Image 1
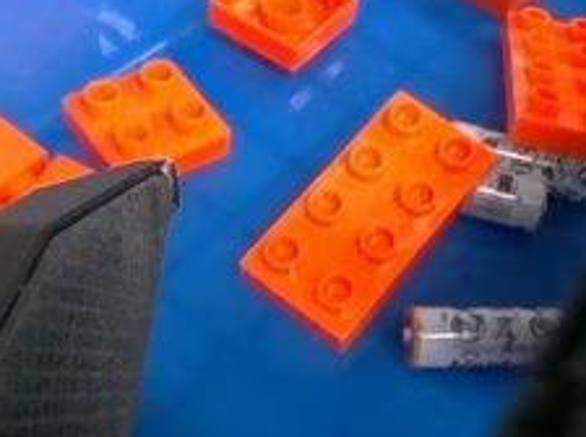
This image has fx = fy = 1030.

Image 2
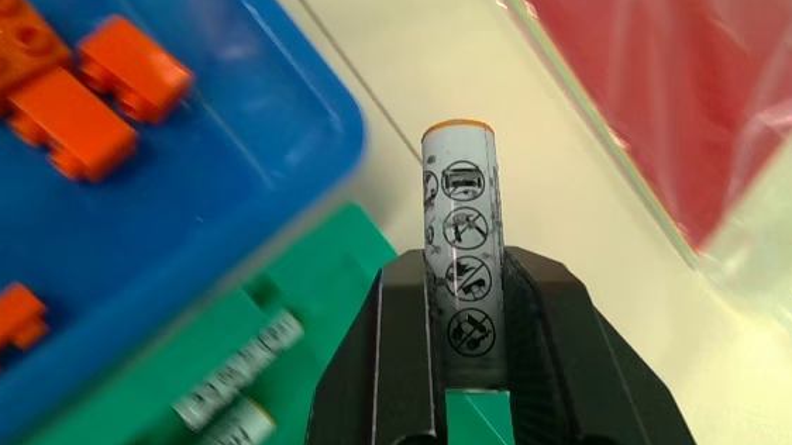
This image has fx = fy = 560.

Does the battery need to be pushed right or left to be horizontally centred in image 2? right
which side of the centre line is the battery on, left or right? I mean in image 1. right
